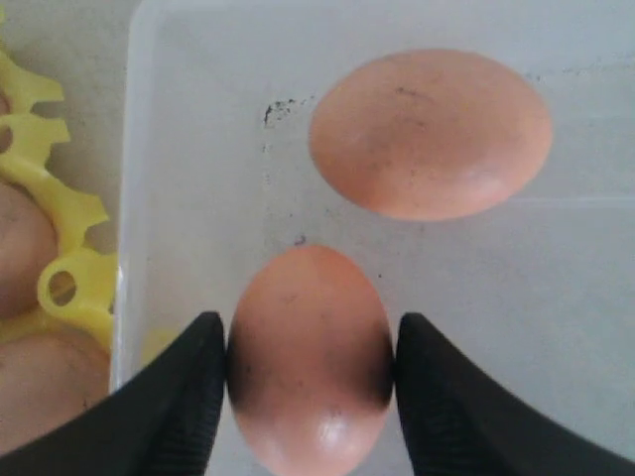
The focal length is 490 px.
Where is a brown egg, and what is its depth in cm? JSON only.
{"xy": [311, 357], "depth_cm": 10.3}
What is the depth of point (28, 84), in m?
0.165
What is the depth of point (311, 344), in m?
0.104
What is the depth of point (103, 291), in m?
0.138
